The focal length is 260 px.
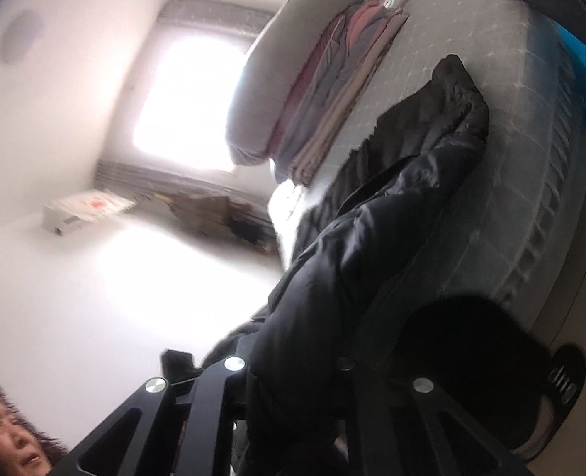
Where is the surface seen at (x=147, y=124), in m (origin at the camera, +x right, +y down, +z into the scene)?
(-1.615, -1.300, 2.321)

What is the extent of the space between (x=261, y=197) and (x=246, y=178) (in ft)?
0.938

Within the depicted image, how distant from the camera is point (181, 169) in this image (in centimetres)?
253.3

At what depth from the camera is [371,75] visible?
0.711 m

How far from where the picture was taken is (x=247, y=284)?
2216 millimetres

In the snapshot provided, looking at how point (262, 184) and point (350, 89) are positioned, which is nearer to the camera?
point (350, 89)

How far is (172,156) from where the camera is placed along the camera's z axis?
2475 mm

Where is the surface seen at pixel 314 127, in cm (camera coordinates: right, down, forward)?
(8.4, -43.0, 92.7)

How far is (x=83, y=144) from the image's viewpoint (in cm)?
187.4

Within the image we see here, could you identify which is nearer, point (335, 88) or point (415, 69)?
point (415, 69)

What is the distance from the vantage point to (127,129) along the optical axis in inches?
90.25

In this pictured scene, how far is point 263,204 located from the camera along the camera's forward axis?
2802mm

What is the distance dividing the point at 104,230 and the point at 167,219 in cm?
84.1

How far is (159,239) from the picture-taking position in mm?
2144

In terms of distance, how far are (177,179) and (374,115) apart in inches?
95.70

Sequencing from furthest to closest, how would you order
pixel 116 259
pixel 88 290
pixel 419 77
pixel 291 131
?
pixel 116 259
pixel 88 290
pixel 291 131
pixel 419 77

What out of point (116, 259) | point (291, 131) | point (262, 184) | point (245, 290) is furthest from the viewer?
point (262, 184)

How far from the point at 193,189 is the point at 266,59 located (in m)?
2.086

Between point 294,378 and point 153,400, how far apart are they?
5.1 centimetres

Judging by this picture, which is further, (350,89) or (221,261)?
(221,261)

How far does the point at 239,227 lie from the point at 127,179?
1.454m

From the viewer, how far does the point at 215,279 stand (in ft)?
6.773

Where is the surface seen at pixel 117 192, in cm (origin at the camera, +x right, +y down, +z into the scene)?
(-201.2, -55.5, 241.8)
